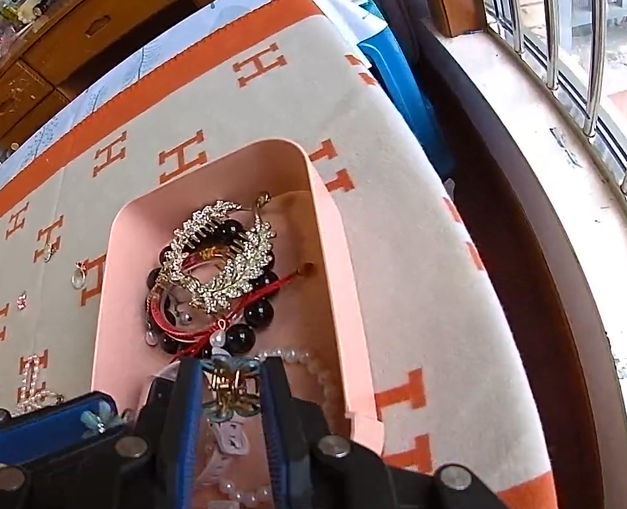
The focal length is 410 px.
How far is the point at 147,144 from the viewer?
0.333 meters

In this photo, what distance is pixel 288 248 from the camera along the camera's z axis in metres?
0.218

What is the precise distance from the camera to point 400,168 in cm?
21.8

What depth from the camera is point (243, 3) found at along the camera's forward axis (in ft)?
1.338

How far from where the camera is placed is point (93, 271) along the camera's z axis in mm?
283

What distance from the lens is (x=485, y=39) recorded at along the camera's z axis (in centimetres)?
72.4

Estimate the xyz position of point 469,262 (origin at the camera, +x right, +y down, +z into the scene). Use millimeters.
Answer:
(74, 3, 181)

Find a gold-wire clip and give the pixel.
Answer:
(229, 393)

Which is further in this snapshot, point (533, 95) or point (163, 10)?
point (163, 10)

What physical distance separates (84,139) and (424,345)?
43.0 centimetres

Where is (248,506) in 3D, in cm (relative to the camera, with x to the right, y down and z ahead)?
(-2.4, 11.2, 15.2)

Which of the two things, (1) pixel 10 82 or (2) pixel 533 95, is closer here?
(2) pixel 533 95

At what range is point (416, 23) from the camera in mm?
900

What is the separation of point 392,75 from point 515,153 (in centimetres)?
27.5

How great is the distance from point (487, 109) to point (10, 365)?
2.692ft

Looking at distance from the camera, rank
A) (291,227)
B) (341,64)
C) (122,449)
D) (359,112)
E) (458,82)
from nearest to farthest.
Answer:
1. (122,449)
2. (291,227)
3. (359,112)
4. (341,64)
5. (458,82)

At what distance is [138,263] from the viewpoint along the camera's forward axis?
0.758 feet

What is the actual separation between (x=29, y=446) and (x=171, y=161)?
245mm
